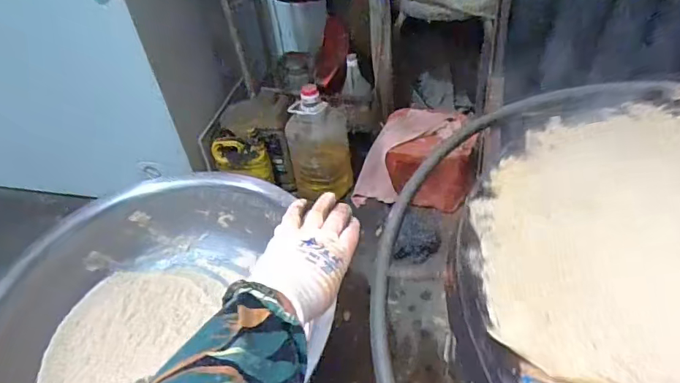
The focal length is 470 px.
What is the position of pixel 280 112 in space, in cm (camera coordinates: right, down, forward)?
(-16.4, -21.8, 128.1)

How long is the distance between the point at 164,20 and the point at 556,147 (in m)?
0.884

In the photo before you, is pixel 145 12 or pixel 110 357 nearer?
pixel 110 357

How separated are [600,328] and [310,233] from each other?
0.948 feet

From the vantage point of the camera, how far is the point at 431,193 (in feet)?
4.403

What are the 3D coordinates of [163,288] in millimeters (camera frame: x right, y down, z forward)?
(-315, 173, 832)

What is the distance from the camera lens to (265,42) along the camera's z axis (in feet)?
5.382

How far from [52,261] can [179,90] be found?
20.28 inches

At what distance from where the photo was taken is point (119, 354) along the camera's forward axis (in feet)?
2.482

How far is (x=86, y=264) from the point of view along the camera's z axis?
867 millimetres

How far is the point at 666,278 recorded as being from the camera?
470 mm

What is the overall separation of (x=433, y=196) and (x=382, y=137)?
22.3 cm

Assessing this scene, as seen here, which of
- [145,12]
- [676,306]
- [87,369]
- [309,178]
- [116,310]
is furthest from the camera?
[309,178]

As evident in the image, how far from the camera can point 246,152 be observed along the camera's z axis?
4.156ft

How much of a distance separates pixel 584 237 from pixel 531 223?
0.056 meters

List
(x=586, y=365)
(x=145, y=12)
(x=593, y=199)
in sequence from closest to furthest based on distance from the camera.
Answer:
(x=586, y=365), (x=593, y=199), (x=145, y=12)

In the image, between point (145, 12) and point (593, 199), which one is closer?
point (593, 199)

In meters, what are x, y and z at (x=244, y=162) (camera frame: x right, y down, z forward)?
(-0.261, -0.079, 1.278)

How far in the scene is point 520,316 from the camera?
17.61 inches

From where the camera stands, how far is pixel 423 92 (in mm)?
1524

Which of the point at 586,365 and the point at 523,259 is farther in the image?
the point at 523,259

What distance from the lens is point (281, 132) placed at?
130.0 cm

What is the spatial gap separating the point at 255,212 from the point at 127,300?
10.72 inches
